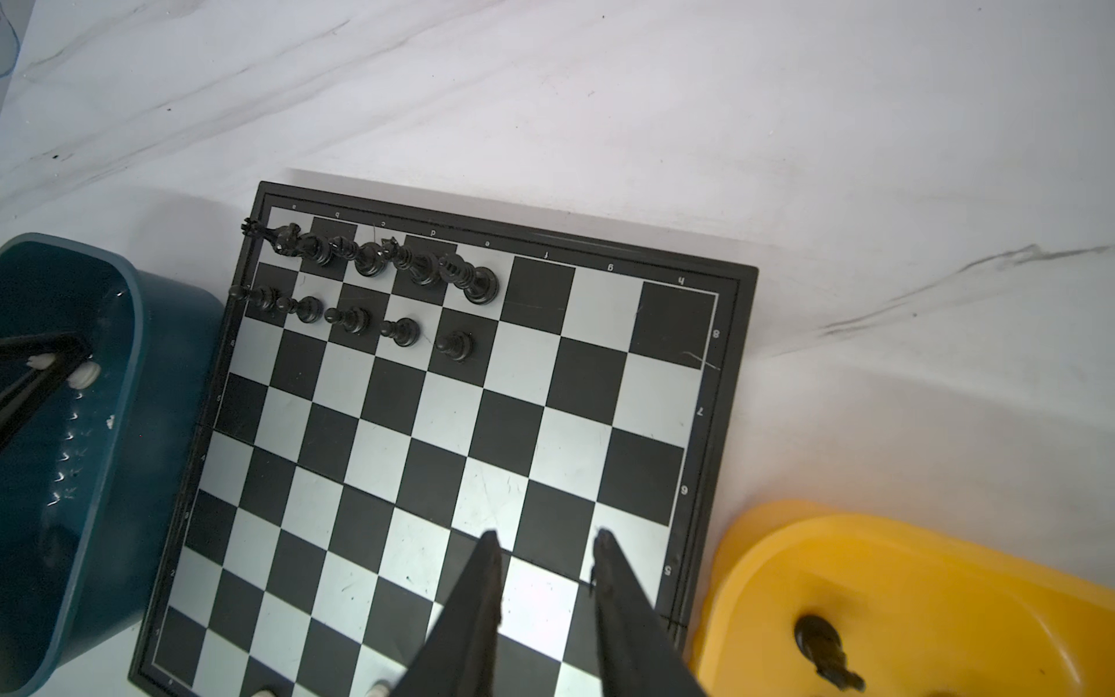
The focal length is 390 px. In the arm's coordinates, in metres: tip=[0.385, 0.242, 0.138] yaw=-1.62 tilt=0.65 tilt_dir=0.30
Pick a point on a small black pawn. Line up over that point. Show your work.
Small black pawn: pixel (400, 330)
Where the gripper would land: (591, 468)
Error right in the image ≈ -0.101 m
Error up in the image ≈ 0.067 m
Image right, in the arm's axes = (cos(yaw), sin(yaw)) = (cos(-1.62), sin(-1.62)) = (-0.049, -0.999)
Image up, in the arm's axes = (-sin(yaw), cos(yaw)) = (0.999, -0.049)
Move = error right · image right + error up · image up = -0.101 · (-0.049, -0.999) + 0.067 · (0.999, -0.049) = (0.072, 0.098) m
Target = tip + move = (0.385, 0.242) + (0.072, 0.098) = (0.457, 0.340) m
Length of the move = √(0.072² + 0.098²) = 0.122 m
Already lined up (within 0.02 m)? 0.122 ≥ 0.02, so no
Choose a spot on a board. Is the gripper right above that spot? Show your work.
Board: pixel (369, 451)
Where the gripper would land: (591, 468)
Error right in the image ≈ -0.129 m
Error up in the image ≈ 0.004 m
Image right, in the arm's axes = (cos(yaw), sin(yaw)) = (cos(-1.62), sin(-1.62)) = (-0.049, -0.999)
Image up, in the arm's axes = (-sin(yaw), cos(yaw)) = (0.999, -0.049)
Move = error right · image right + error up · image up = -0.129 · (-0.049, -0.999) + 0.004 · (0.999, -0.049) = (0.010, 0.129) m
Target = tip + move = (0.385, 0.242) + (0.010, 0.129) = (0.395, 0.371) m
Length of the move = √(0.010² + 0.129²) = 0.129 m
Lined up (within 0.02 m)? 0.129 ≥ 0.02, so no
